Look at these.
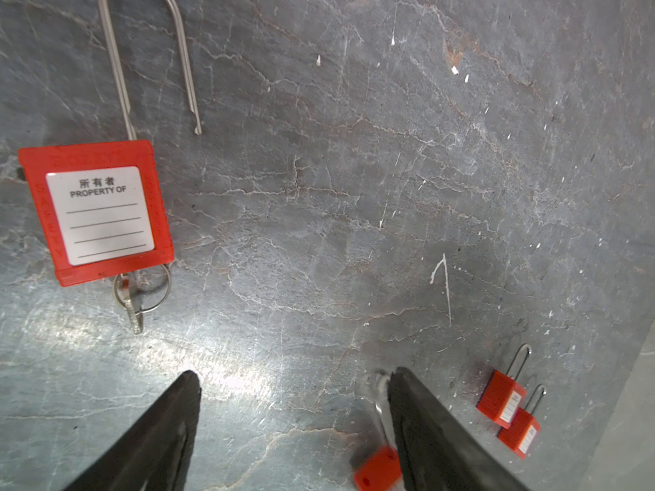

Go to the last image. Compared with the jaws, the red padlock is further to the right in the image.
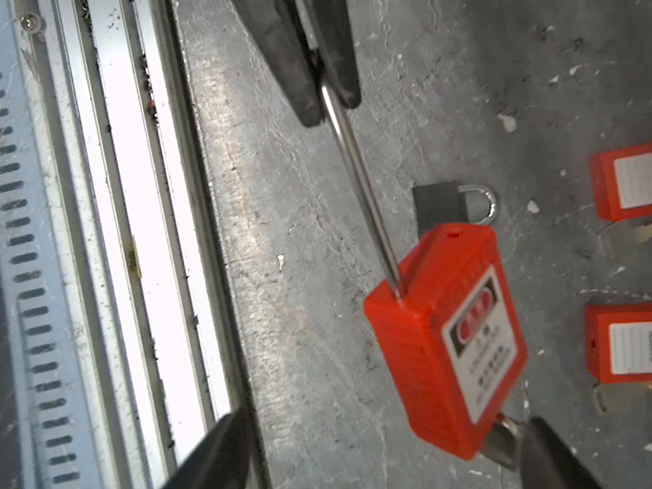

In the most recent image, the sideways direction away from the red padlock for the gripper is left.
